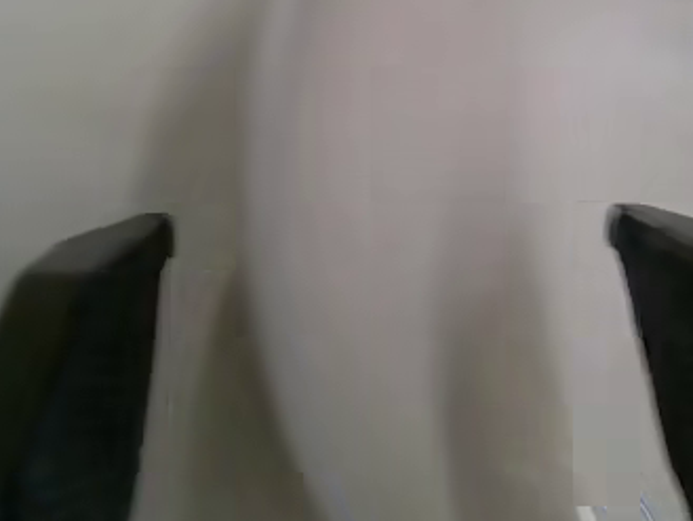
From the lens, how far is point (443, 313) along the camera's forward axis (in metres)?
0.117

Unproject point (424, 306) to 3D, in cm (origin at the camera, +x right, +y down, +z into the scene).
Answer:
(1.1, 0.6, 11.6)

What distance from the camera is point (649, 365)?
97 millimetres

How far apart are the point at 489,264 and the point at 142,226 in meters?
0.052

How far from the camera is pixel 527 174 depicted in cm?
12.5

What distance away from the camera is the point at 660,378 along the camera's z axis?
0.303 feet

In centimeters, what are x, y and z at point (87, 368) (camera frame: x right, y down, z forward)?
(-2.2, 0.9, 7.1)

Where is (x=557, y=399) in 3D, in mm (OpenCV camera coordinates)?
(30, 19, 120)

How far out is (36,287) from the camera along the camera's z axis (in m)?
0.074

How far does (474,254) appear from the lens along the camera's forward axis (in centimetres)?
12.1

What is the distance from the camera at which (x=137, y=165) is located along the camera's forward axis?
125mm

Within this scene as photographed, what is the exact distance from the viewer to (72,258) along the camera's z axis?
0.081 meters

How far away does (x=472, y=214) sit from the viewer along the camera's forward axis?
121 millimetres
